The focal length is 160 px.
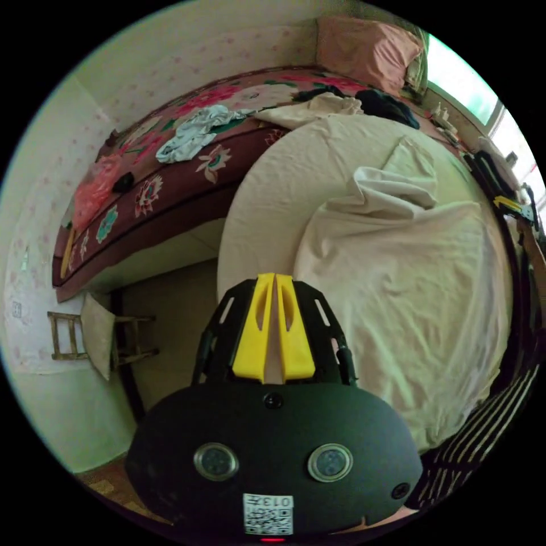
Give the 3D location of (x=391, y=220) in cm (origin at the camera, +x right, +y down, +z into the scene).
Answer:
(16.0, -7.6, 17.7)

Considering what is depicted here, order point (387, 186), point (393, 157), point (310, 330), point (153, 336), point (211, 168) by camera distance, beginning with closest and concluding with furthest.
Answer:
point (310, 330) → point (387, 186) → point (393, 157) → point (211, 168) → point (153, 336)

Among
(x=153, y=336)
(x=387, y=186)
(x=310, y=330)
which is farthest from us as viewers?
(x=153, y=336)

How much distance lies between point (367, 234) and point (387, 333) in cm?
13.8

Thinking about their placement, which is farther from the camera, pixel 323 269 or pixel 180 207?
pixel 180 207

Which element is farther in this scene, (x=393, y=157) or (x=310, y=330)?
(x=393, y=157)

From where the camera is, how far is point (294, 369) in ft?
0.201

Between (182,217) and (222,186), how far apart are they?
14.8 centimetres

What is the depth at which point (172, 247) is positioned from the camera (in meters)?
0.544

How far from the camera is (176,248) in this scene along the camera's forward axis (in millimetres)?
554

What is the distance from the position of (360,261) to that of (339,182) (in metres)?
0.141

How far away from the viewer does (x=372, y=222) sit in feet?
0.593

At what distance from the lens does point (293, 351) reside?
68 millimetres

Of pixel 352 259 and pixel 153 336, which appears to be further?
pixel 153 336

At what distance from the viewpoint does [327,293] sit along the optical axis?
190mm

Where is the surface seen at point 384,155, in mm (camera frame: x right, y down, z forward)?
(235, -257, 233)

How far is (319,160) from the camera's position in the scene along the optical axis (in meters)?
0.243

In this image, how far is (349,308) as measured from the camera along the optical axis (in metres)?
0.184

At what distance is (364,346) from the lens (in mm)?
173

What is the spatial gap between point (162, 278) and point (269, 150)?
43.97 inches

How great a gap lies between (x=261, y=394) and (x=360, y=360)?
18.0cm

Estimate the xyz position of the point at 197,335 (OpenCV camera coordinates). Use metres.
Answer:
(-0.479, 0.362, 0.875)

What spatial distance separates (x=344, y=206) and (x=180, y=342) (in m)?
1.115
